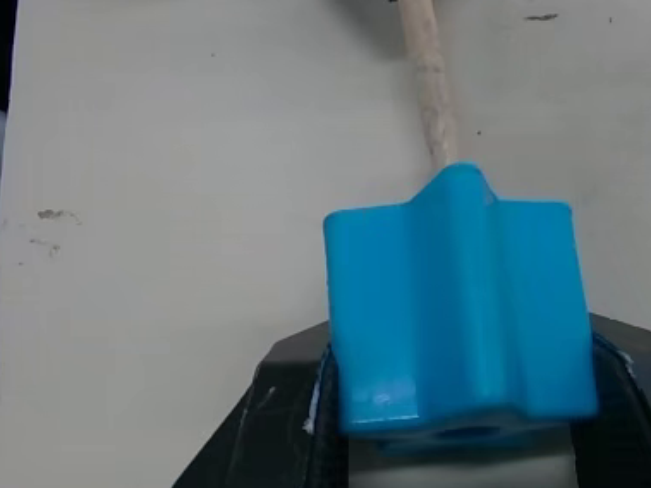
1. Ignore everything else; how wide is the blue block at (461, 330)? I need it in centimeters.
3.1 centimeters
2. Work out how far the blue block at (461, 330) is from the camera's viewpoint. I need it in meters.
0.073 meters
